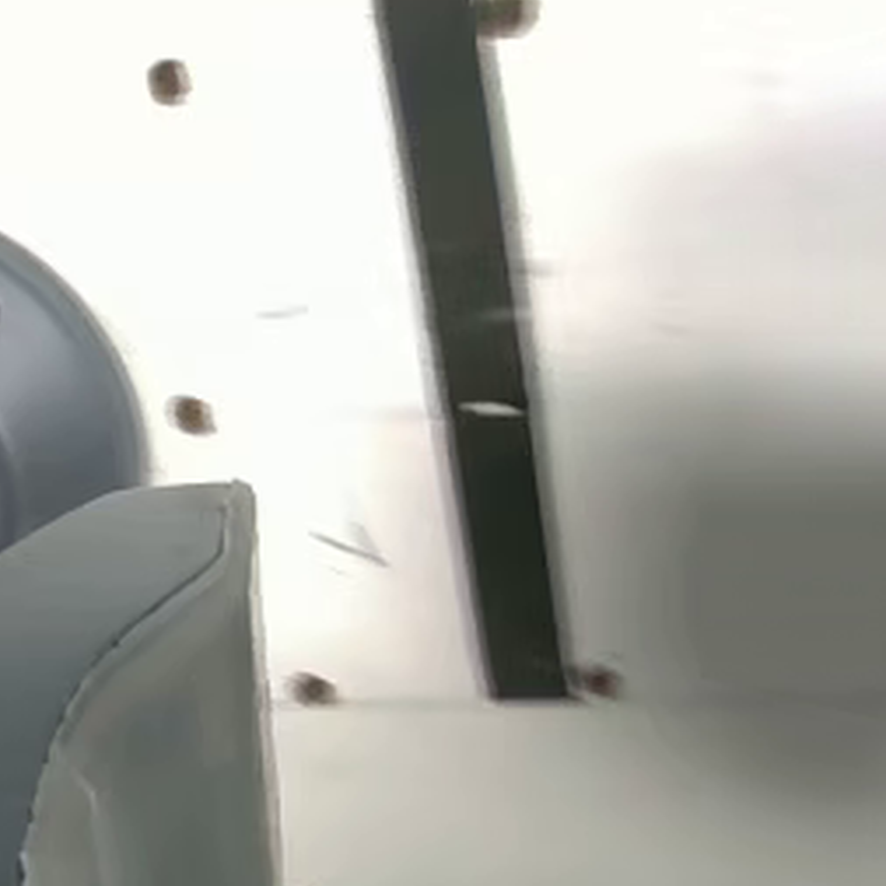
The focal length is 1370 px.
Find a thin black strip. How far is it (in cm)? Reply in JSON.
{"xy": [428, 19], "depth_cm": 23.7}
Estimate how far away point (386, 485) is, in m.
0.285
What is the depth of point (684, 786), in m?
0.300
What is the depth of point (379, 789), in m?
0.325
